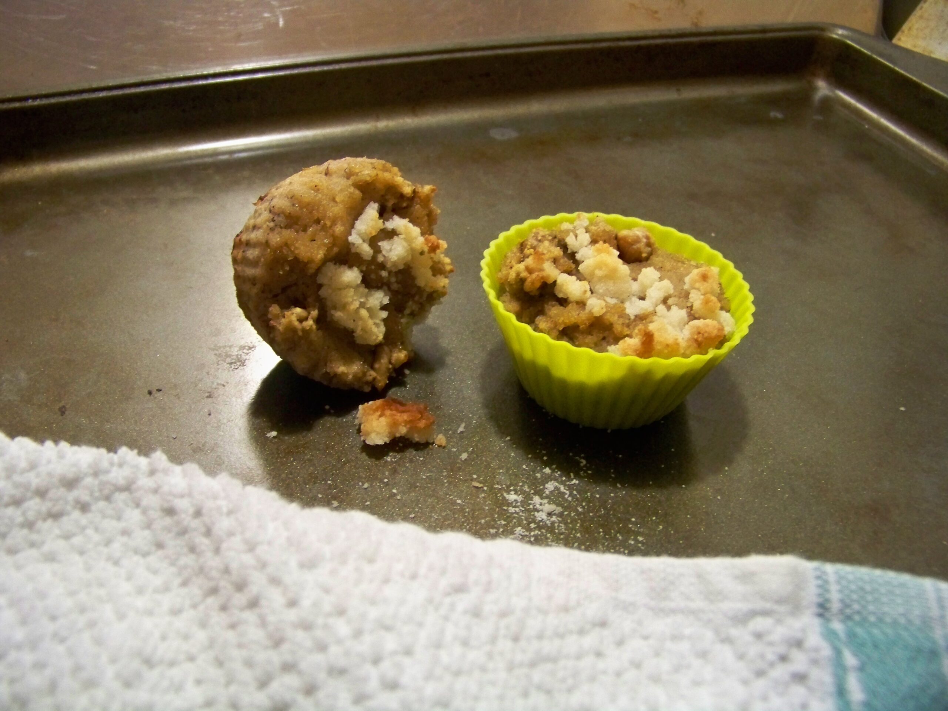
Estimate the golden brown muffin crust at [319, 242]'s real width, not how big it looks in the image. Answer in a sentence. It measures about 5.7 cm.
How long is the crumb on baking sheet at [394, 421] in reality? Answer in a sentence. I'd put the crumb on baking sheet at [394, 421] at 2.0 cm.
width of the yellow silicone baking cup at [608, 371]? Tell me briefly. About 6.2 cm.
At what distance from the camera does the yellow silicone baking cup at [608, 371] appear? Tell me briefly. 24.8 cm.
